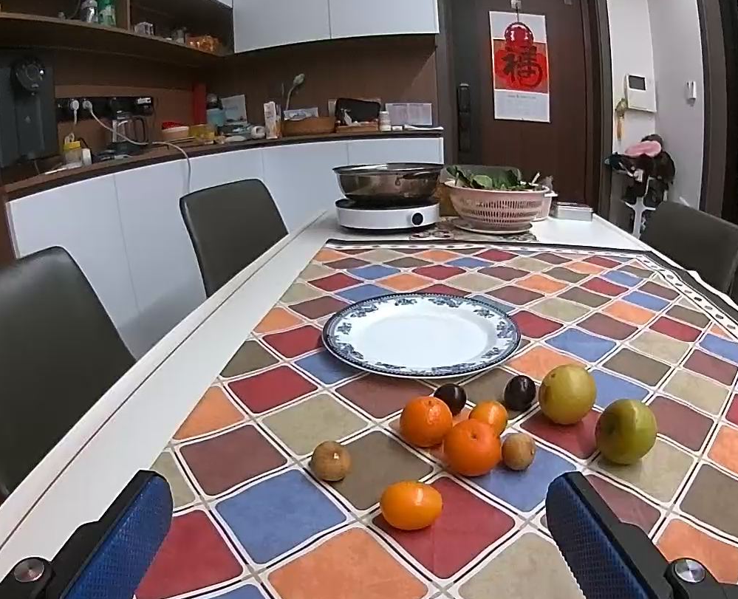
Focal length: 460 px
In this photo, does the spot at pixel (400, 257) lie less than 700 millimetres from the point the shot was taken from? No.
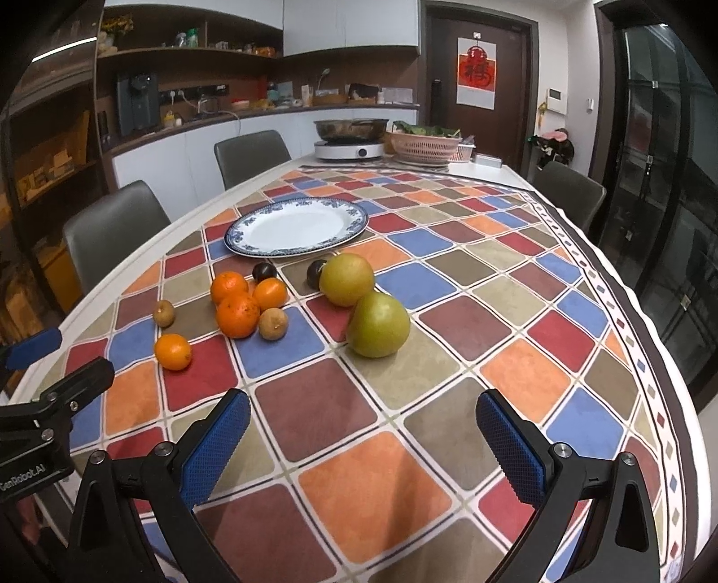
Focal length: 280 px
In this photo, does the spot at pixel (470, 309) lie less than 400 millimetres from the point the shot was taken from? Yes.
